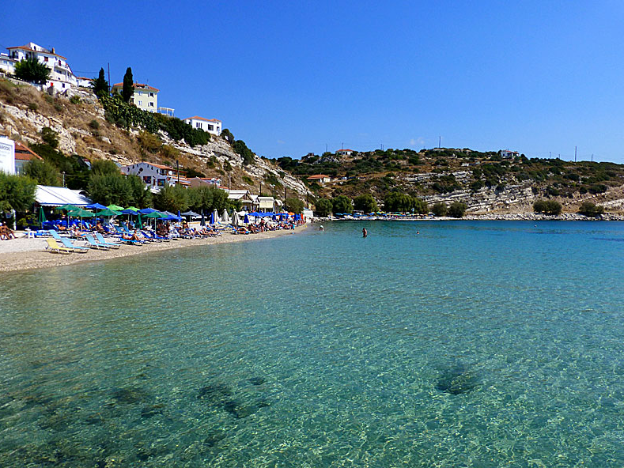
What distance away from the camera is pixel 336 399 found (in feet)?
22.2

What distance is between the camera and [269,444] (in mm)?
5501

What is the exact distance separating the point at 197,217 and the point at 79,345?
142 ft

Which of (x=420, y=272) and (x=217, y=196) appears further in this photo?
(x=217, y=196)

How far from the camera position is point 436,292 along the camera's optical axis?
51.0ft

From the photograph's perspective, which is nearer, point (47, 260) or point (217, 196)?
point (47, 260)

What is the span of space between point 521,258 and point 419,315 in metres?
19.2

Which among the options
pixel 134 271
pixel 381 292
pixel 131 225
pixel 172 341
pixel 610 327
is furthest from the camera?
pixel 131 225

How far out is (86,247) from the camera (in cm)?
2439

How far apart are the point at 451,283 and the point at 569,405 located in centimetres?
1108

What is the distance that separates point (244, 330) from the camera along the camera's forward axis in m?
10.2

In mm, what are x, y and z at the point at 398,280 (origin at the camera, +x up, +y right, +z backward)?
(-1852, 3447, -18162)

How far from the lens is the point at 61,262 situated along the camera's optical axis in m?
19.5

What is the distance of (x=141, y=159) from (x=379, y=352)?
2680 inches

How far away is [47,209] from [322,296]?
2817 centimetres

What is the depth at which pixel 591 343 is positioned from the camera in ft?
31.7

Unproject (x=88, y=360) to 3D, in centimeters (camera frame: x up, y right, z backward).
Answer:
(-222, -391, -797)

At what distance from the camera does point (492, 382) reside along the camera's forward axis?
7.50 m

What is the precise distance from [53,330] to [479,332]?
9386mm

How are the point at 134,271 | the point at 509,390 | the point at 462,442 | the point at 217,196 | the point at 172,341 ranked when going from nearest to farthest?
the point at 462,442, the point at 509,390, the point at 172,341, the point at 134,271, the point at 217,196

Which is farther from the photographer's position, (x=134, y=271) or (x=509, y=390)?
(x=134, y=271)

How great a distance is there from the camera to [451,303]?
45.1 ft

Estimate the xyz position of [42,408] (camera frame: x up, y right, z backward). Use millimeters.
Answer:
(-2355, -3640, -6146)
